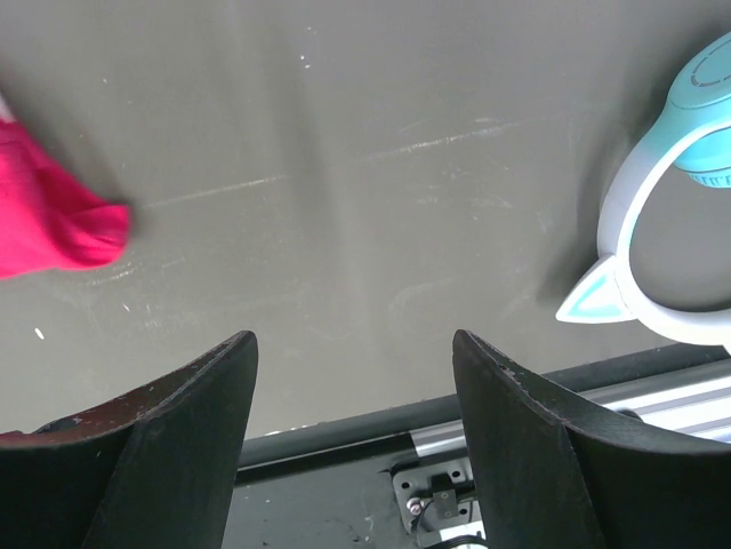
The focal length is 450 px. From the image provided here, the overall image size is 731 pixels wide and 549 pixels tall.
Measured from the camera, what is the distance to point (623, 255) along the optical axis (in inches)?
10.51

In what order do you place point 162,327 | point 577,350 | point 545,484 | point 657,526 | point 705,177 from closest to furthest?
1. point 657,526
2. point 545,484
3. point 705,177
4. point 162,327
5. point 577,350

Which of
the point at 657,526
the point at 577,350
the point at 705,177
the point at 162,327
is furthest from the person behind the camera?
the point at 577,350

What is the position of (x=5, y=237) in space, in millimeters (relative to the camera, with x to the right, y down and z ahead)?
(-207, -24, 254)

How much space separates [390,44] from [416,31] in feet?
0.052

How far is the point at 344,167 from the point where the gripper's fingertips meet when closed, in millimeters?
149

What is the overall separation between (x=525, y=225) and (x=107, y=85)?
26.2 cm

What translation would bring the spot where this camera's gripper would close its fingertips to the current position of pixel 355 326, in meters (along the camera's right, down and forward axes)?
(-0.003, 0.013, 0.159)

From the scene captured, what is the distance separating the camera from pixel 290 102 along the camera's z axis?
0.836 ft

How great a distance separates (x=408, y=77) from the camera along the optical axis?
10.02 inches

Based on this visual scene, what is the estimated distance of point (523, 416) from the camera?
8.6 cm

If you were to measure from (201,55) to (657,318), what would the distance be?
0.323 meters

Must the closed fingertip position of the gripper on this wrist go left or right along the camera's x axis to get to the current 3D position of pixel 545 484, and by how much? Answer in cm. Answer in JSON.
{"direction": "right", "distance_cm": 3.5}

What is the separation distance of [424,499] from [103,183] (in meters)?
0.323

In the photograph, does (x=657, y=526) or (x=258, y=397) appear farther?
(x=258, y=397)

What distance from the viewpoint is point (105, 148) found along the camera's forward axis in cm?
25.6

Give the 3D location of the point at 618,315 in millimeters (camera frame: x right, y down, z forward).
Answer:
(165, 24, 290)

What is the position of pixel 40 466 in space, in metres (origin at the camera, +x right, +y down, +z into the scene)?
(-0.035, 0.020, 0.048)

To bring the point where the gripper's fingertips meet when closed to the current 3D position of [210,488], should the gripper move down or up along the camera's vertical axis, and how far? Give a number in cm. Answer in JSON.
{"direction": "down", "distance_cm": 2.8}

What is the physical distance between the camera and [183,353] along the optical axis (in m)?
0.306

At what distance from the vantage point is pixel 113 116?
251mm

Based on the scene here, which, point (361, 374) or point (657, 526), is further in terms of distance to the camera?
point (361, 374)

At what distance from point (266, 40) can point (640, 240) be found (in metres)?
0.266

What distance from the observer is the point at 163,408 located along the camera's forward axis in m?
0.082

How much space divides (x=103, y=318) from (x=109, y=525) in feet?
0.879

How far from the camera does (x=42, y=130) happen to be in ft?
0.823
